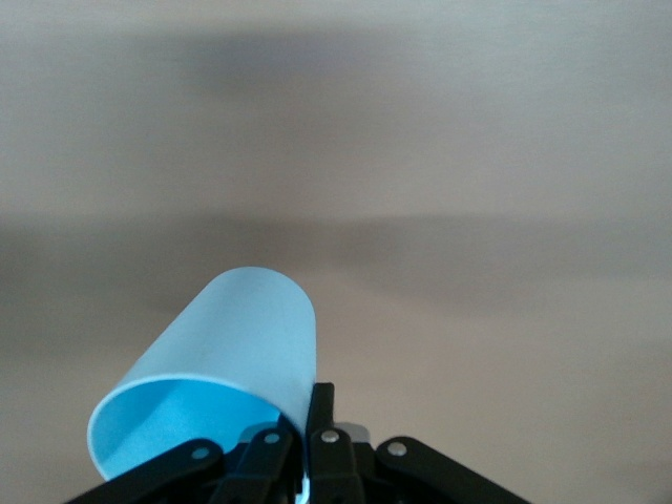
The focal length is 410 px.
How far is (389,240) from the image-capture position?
0.27 metres

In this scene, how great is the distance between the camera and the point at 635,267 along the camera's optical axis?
0.871 feet

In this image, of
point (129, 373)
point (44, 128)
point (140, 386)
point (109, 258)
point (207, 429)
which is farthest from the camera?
point (109, 258)

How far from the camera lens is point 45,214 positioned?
11.05 inches

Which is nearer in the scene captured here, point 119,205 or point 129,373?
point 129,373

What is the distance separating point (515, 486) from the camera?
382 mm

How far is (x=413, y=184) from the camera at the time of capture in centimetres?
25.1

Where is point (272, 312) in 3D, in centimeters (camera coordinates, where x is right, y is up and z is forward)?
(-2.7, -2.4, 16.6)

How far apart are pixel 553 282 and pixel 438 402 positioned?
0.449 feet

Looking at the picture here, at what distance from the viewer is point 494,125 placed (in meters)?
0.23

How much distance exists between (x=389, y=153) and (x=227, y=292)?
0.13 meters

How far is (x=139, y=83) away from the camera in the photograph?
23.4 cm

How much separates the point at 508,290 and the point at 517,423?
5.40 inches

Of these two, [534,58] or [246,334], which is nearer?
[246,334]

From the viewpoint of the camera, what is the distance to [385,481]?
0.11 metres

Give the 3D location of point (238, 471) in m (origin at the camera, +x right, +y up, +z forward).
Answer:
(-0.024, -0.052, 0.096)

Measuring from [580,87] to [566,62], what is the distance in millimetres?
16

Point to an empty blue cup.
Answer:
(215,383)
